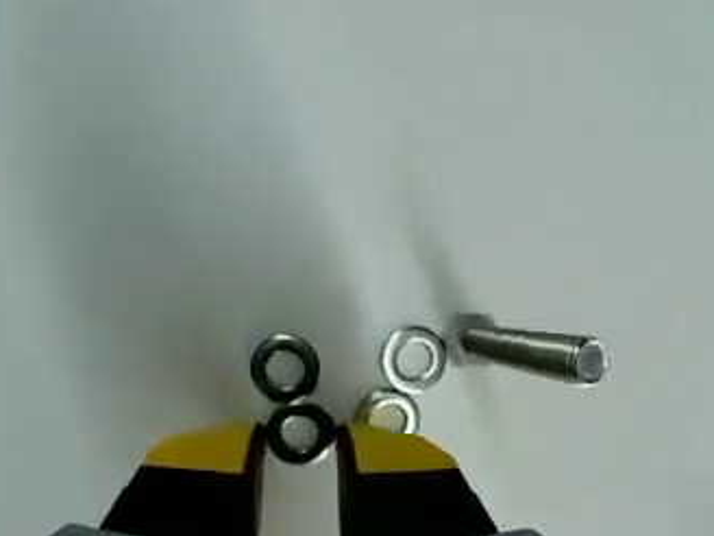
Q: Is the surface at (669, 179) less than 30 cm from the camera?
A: Yes.
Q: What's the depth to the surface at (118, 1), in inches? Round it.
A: 5
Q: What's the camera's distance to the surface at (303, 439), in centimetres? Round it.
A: 13
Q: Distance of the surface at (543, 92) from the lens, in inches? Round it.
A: 6
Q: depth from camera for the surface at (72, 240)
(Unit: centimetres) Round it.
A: 12
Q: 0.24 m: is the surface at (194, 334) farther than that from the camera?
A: No.
